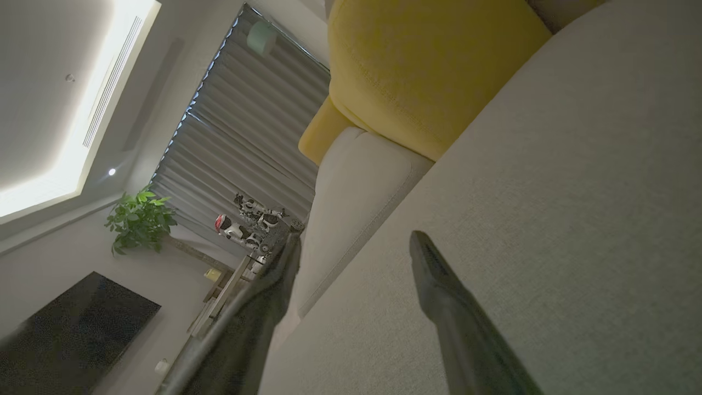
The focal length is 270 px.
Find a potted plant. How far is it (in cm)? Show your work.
Pixel: (140, 218)
Edge pixels: (138, 192), (142, 246)
Apparent size = √((142 - 138)² + (246 - 192)²) = 54 px
Actual size ≈ 64.0 cm
Depth = focal length × actual size / apparent size = 270 × 64.0 / 54 = 320.0 cm
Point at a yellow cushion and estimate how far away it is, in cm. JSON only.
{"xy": [428, 55], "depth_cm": 47.9}
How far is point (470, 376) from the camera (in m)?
0.061
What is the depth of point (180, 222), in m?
4.001
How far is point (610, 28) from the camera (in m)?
0.276
